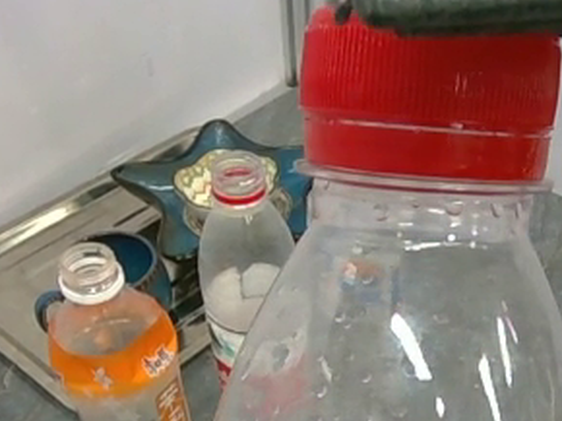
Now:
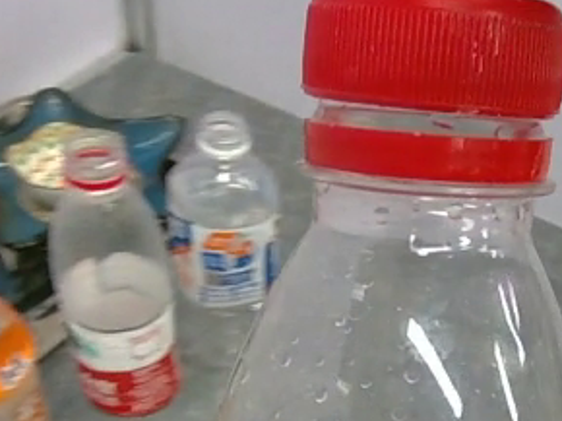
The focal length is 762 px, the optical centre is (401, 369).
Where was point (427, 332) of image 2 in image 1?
moved
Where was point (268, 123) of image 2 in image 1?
hidden
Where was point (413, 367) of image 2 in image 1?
moved
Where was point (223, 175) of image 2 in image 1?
hidden
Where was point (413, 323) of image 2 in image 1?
moved
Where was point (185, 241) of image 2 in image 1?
hidden
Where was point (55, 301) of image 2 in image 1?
[203, 307]
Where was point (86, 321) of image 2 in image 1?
[225, 323]
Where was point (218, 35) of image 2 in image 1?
hidden
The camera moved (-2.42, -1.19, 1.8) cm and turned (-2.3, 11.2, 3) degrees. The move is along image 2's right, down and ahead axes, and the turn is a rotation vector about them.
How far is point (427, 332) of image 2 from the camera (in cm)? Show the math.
In image 1: it moved, so can't triangulate
Depth by eye ≈ 8.9 cm
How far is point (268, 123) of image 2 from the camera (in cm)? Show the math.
In image 1: hidden, so can't triangulate
Depth by eye ≈ 80.2 cm
